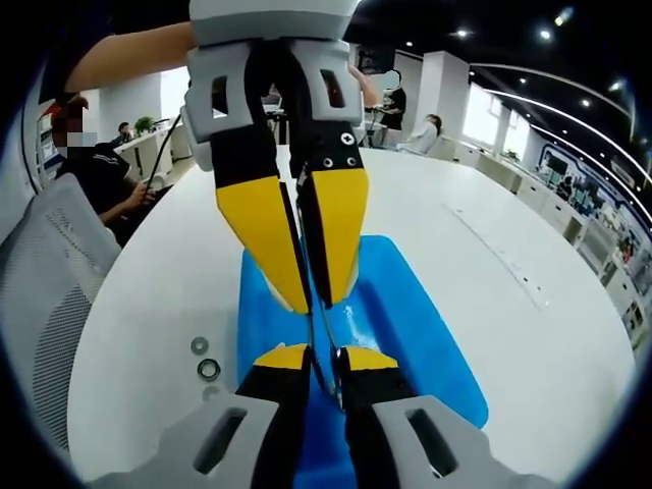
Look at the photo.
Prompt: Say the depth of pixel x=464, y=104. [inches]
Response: The depth is 114.7 in.

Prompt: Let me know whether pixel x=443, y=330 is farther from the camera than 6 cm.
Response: Yes.

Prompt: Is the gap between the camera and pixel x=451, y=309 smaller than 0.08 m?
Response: No.

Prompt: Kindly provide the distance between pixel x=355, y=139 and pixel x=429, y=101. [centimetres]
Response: It's about 450.9 cm.

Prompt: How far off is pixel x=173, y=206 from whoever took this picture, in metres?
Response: Looks like 0.306 m.

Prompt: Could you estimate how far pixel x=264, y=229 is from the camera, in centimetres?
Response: 6.5 cm.

